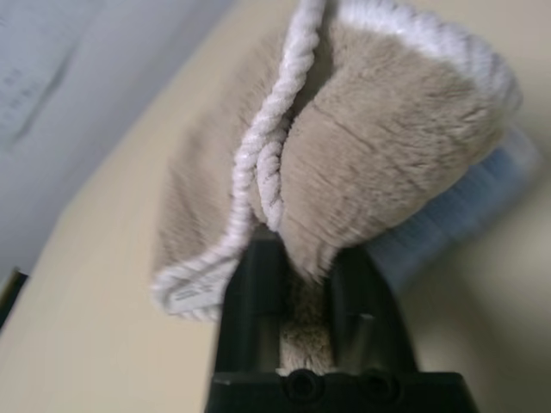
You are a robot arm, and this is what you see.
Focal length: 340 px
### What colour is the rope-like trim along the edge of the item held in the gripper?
White

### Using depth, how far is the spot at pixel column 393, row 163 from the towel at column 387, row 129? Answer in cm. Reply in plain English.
The actual distance between the spot at pixel column 393, row 163 and the towel at column 387, row 129 is close to 1.0 cm.

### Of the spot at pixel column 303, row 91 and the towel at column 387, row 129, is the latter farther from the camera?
nope

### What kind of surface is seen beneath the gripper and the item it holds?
It is a plain, smooth, cream-coloured surface, like a tabletop.

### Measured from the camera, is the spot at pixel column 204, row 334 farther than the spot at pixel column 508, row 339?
yep

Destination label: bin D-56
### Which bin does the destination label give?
The destination label gives bin D-56.

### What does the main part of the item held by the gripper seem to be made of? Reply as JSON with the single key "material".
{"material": "fuzzy fabric"}

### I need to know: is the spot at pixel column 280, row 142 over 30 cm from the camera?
nope

